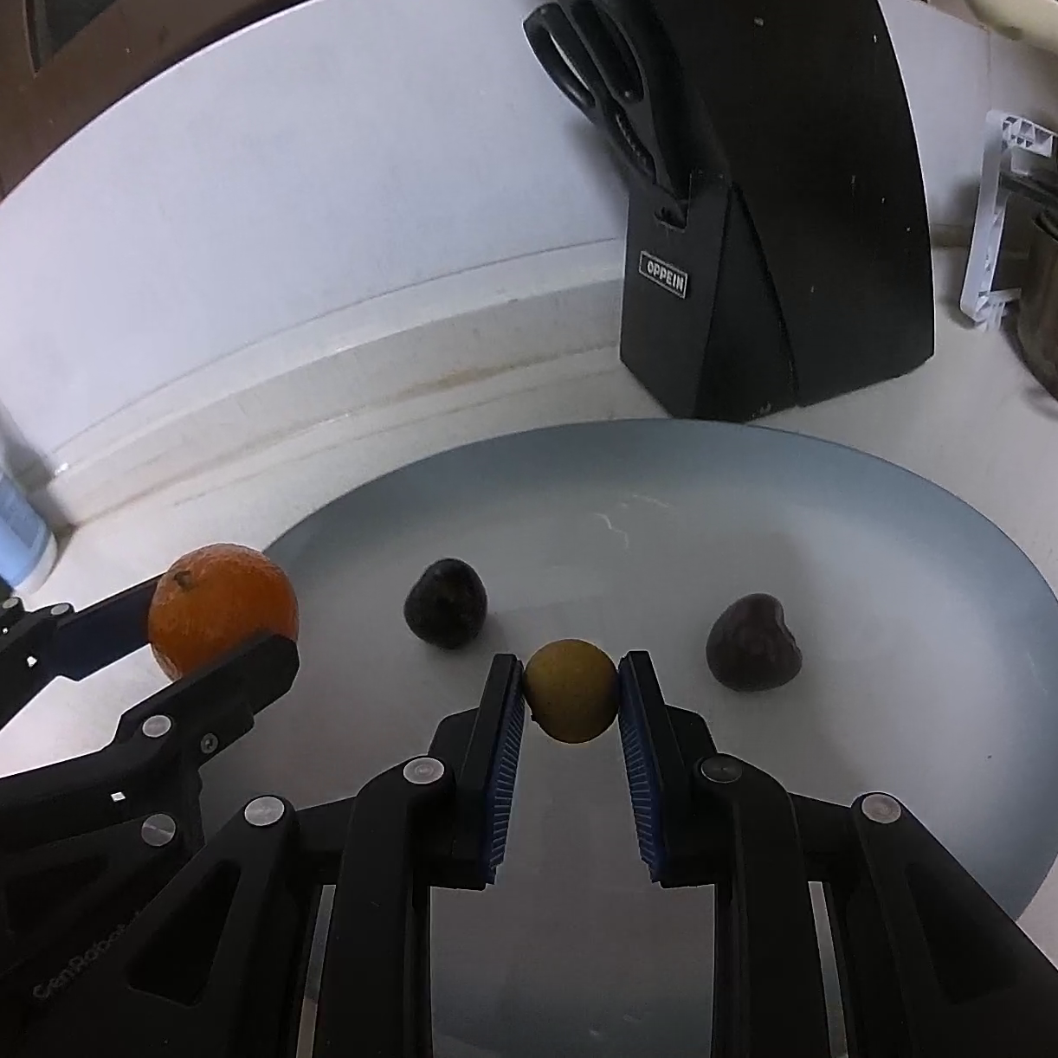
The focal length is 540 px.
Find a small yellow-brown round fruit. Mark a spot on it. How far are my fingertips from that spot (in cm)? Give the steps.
Where the fingertips would meet: at (572, 674), depth ≈ 12.9 cm
Small yellow-brown round fruit: at (568, 688), depth ≈ 10.8 cm
Ahead = object depth - fingertip depth = 10.8 - 12.9 = -2.1 cm
Right of the fingertips ≈ -0.1 cm
Down from the fingertips ≈ -0.3 cm
Distance = √(ahead² + right² + down²) = √((-2.1)² + (-0.1)² + (-0.3)²) = 2.1 cm
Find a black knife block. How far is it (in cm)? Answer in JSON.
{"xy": [767, 219], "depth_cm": 16.7}
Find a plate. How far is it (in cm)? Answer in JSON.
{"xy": [951, 557], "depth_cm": 15.6}
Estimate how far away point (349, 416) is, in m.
0.30
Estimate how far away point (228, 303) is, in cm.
24.4
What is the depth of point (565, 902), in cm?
11.6
